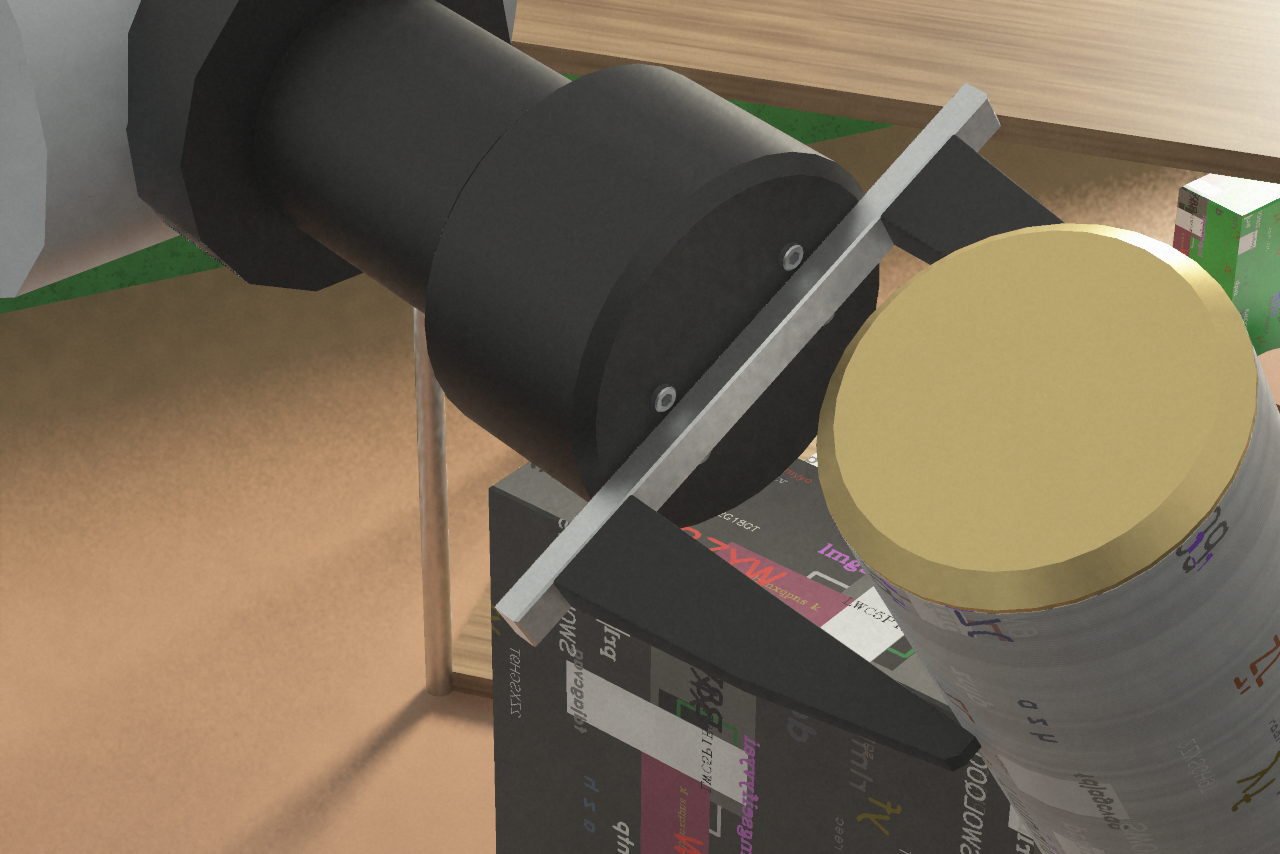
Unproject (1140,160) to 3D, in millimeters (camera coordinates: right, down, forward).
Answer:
(135, -72, 870)

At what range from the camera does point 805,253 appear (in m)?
0.566

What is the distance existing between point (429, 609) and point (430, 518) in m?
0.036

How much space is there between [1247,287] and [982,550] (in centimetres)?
72.0

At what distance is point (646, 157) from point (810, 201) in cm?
3.1

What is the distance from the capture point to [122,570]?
3.618 ft

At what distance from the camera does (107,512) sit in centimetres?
113.2

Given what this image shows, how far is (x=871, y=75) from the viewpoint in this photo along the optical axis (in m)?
0.895

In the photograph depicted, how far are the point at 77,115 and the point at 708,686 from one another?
0.239 meters

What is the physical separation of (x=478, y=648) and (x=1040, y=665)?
23.65 inches

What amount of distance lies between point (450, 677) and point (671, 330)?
0.508 meters

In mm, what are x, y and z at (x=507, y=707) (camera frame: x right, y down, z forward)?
(-34, 73, 834)

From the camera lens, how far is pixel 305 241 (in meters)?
0.643

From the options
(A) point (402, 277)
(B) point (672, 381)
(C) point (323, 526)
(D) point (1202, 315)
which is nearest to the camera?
(D) point (1202, 315)

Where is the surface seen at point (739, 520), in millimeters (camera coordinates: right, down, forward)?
(24, 23, 787)

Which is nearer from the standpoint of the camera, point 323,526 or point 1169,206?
point 323,526

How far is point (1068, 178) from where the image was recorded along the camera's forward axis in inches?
52.77

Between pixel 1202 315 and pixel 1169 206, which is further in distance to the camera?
pixel 1169 206

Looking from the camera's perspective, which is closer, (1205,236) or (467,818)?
(467,818)

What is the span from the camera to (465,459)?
3.811 ft

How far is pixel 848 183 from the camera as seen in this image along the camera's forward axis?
22.33 inches

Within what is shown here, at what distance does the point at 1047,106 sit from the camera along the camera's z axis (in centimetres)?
88.0

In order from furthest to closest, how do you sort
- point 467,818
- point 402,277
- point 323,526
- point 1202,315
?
point 323,526, point 467,818, point 402,277, point 1202,315
